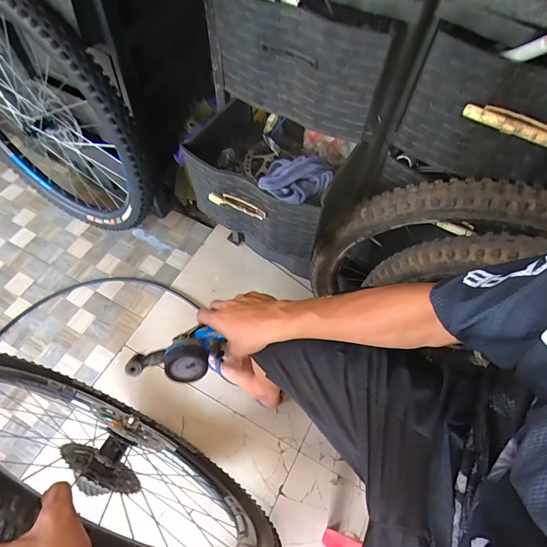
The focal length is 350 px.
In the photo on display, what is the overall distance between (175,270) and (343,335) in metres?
0.853

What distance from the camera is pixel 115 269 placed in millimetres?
1192

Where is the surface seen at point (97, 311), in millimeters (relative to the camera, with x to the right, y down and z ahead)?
(-563, 120, 1122)

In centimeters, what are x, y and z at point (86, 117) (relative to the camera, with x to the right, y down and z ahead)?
(-53.5, -44.6, 100.1)

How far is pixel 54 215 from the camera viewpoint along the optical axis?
4.295ft

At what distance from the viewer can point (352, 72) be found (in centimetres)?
53.4

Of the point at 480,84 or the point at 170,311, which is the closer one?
the point at 480,84

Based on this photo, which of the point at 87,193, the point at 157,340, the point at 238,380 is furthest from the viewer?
the point at 87,193

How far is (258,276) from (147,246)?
407 millimetres

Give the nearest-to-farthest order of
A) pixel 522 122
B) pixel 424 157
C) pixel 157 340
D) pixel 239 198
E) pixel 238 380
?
1. pixel 522 122
2. pixel 424 157
3. pixel 239 198
4. pixel 238 380
5. pixel 157 340

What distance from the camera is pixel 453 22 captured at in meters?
0.472

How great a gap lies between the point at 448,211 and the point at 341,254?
0.252m

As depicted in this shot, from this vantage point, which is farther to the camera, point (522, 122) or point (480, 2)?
point (522, 122)

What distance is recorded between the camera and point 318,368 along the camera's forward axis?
527 millimetres

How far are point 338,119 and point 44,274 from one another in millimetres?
1083

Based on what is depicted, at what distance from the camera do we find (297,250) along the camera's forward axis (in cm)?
72.7

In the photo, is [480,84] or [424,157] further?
[424,157]

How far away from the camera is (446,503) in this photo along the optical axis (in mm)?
412

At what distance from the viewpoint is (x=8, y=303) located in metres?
1.122

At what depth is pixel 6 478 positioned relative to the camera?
33.7cm

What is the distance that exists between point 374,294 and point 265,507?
72.1 centimetres

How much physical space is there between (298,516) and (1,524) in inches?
29.62

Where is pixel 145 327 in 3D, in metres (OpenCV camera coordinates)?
(-0.404, 0.169, 1.102)
